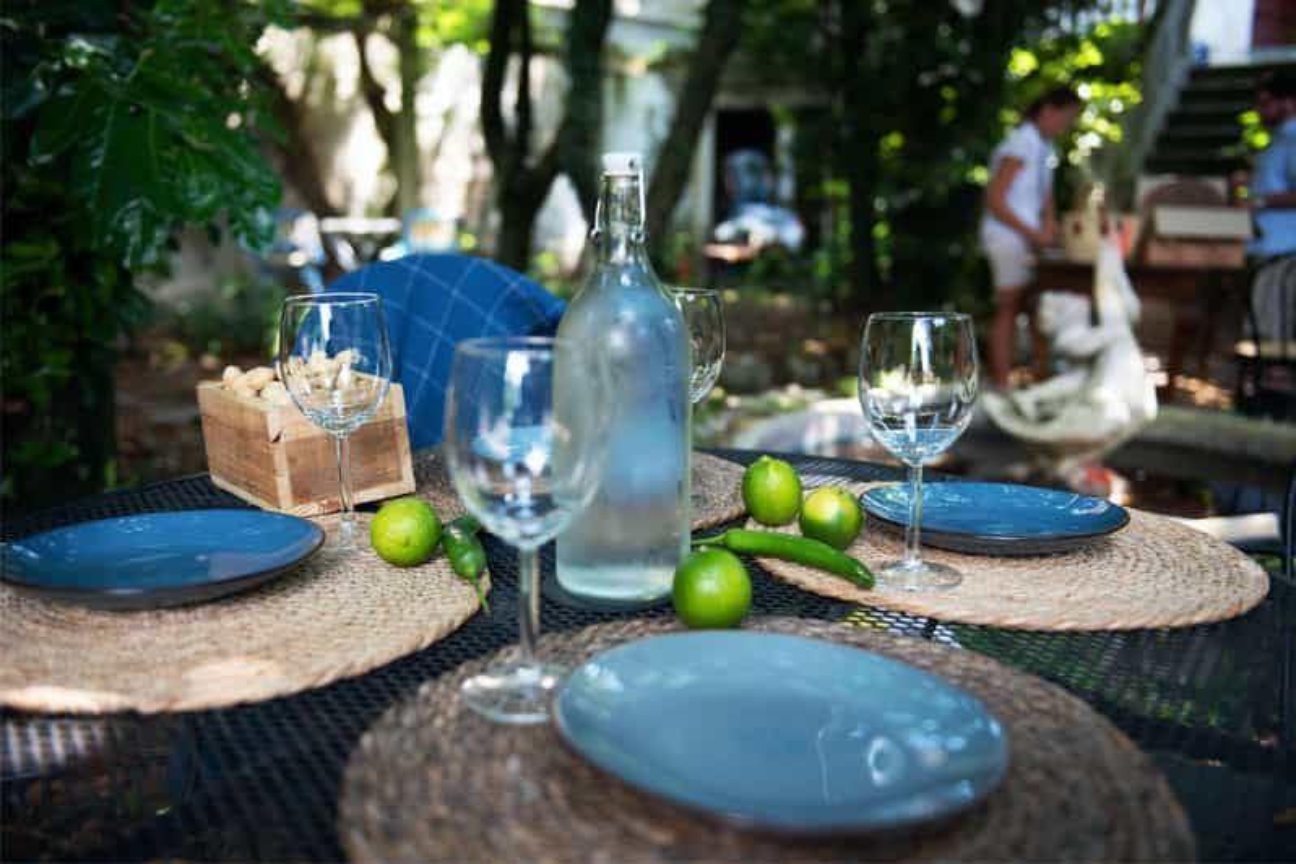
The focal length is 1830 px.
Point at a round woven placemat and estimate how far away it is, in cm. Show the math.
Position in the image: (1066, 580)
Edges: (764, 565), (1265, 580)
Apparent span = sqrt((1265 - 764)**2 + (580 - 565)**2) = 501 px
Physical span ~ 34.9 cm
Depth = focal length * physical span / apparent span = 1830 * 34.9 / 501 = 127.5 cm
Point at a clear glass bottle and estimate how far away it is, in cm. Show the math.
Position in the image: (637, 410)
Edges: (624, 153), (630, 601)
Apparent span = sqrt((630 - 624)**2 + (601 - 153)**2) = 448 px
Physical span ~ 30.1 cm
Depth = focal length * physical span / apparent span = 1830 * 30.1 / 448 = 123.0 cm
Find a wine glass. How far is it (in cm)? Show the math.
Position in the image: (522, 484)
Edges: (518, 721), (525, 338)
Apparent span = sqrt((525 - 518)**2 + (721 - 338)**2) = 383 px
Physical span ~ 21.4 cm
Depth = focal length * physical span / apparent span = 1830 * 21.4 / 383 = 102.3 cm
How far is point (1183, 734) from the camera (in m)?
1.073
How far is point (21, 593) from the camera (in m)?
1.179
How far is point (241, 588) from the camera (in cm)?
120.3
